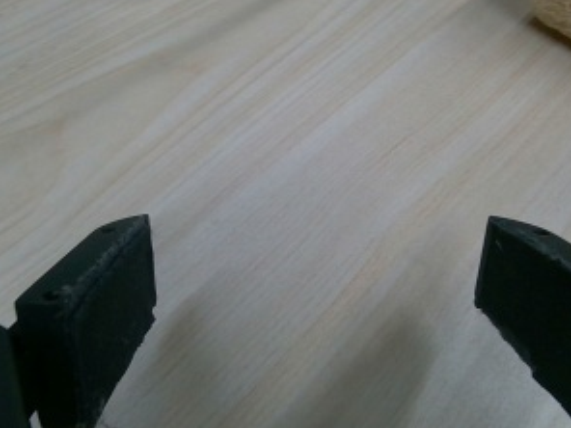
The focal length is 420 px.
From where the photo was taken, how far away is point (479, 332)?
0.12 metres

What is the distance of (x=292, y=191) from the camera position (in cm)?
13.5

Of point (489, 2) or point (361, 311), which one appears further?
point (489, 2)

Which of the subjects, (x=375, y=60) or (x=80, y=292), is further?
(x=375, y=60)

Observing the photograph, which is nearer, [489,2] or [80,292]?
[80,292]

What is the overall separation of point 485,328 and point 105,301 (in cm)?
10.0

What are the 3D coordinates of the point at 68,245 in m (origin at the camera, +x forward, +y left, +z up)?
(0.122, 0.064, -0.009)

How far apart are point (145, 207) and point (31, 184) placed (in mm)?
38

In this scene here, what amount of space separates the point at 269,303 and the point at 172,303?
0.03 m

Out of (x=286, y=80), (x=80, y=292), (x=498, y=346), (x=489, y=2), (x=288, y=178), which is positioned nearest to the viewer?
(x=80, y=292)

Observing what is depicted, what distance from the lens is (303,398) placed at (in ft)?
0.35

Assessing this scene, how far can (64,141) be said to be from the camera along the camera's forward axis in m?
0.14

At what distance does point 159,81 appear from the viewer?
0.15m

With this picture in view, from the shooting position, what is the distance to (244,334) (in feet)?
0.37

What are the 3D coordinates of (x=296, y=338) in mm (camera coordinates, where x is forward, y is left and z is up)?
(113, -3, -34)

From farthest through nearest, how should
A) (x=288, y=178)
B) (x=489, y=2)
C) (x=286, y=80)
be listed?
(x=489, y=2) > (x=286, y=80) > (x=288, y=178)

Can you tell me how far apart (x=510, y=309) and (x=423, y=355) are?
0.112 ft

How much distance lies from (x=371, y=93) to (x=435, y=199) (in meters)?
0.05

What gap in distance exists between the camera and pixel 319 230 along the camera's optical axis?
129 mm

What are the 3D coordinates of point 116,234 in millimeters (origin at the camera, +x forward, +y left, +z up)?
(83, 34, -4)

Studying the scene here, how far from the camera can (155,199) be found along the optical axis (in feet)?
0.43

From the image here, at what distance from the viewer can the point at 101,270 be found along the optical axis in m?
0.07

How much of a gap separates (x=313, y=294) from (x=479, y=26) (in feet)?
0.46
